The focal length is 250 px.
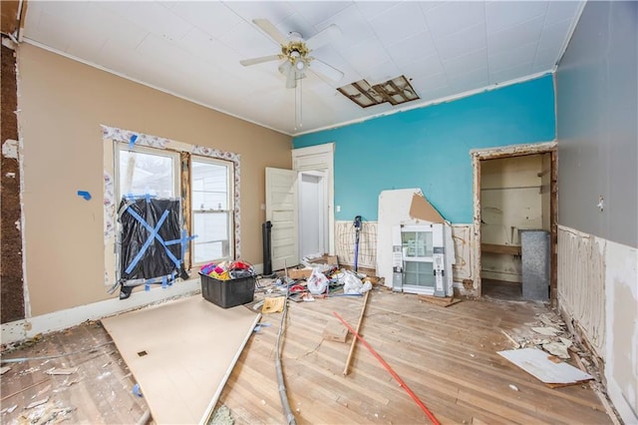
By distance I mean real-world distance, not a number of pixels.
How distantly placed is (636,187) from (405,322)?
2.14m

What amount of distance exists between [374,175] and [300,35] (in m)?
2.68

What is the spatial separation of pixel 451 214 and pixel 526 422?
274 centimetres

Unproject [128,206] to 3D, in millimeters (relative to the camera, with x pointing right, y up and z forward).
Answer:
(-2444, 83, 3148)

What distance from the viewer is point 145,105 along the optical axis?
10.9 feet

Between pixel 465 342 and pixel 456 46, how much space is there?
9.89 ft

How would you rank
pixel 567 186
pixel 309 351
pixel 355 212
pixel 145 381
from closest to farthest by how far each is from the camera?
pixel 145 381, pixel 309 351, pixel 567 186, pixel 355 212

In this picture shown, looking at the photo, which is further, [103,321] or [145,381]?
[103,321]

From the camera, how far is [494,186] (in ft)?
14.7

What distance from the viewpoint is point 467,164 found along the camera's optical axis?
144 inches

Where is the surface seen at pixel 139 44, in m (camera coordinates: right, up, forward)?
(-1.85, 1.73, 2.53)

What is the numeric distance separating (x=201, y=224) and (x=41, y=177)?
184cm

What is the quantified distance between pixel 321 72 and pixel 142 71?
2.26 m

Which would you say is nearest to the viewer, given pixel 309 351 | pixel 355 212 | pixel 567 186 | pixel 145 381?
pixel 145 381

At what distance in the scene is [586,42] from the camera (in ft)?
6.73

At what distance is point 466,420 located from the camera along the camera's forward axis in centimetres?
148

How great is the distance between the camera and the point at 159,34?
7.83 feet

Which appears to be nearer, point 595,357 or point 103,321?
point 595,357

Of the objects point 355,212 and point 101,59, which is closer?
point 101,59

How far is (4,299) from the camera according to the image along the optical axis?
233cm

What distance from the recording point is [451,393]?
1.69 m

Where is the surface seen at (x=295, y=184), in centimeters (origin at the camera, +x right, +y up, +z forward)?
(-52, 62, 541)

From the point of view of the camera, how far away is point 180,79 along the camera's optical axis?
3.21 m
